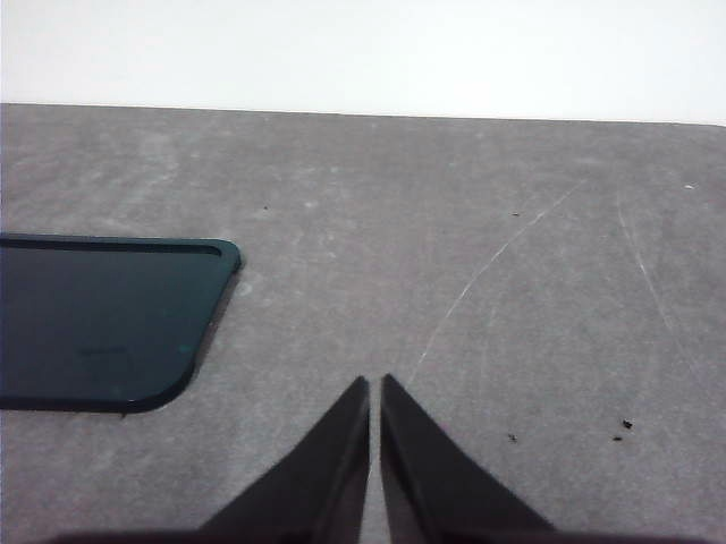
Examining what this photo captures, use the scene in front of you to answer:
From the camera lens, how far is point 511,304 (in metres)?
0.348

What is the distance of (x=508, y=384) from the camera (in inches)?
11.23

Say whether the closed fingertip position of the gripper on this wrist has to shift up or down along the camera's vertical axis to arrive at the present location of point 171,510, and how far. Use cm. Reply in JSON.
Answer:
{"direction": "down", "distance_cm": 7.3}

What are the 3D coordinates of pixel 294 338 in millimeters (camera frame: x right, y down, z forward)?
(-48, 42, 313)

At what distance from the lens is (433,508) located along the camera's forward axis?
0.070 metres

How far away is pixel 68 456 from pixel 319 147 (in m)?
0.422

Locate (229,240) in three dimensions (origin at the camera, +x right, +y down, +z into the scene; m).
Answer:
(-0.113, -0.024, 0.407)

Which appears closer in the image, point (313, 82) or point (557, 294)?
point (557, 294)

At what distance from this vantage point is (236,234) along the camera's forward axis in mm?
417

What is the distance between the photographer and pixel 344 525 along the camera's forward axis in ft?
0.284

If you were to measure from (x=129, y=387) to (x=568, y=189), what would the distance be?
1.392 feet

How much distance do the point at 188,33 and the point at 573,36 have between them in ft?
1.557

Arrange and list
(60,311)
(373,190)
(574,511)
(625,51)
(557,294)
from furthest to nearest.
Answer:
(625,51) → (373,190) → (557,294) → (60,311) → (574,511)

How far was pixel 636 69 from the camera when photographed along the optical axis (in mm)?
651

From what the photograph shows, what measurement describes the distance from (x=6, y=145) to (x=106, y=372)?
42.8 cm

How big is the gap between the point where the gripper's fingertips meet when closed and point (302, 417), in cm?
15.1

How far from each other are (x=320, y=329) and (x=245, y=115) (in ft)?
1.482

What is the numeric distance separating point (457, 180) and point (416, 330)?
0.242m

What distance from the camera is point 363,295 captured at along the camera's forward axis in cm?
35.2

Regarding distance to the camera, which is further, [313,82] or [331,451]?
[313,82]

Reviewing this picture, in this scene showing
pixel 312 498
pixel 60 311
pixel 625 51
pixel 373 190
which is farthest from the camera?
pixel 625 51

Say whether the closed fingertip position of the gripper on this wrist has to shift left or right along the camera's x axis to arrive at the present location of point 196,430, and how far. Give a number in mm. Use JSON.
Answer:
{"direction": "left", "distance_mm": 87}

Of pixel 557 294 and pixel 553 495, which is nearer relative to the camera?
pixel 553 495

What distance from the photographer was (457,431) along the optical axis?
25.8 centimetres

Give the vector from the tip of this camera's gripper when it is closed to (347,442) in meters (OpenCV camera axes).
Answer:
(-0.005, 0.000, -0.034)

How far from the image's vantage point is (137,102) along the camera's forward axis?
0.683 m

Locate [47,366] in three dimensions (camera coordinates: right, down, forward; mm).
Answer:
(-178, 53, 282)
